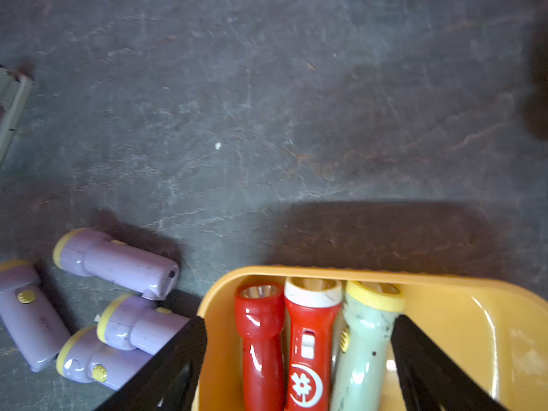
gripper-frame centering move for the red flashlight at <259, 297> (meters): left 0.031 / down 0.064
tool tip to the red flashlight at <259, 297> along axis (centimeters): 7.6
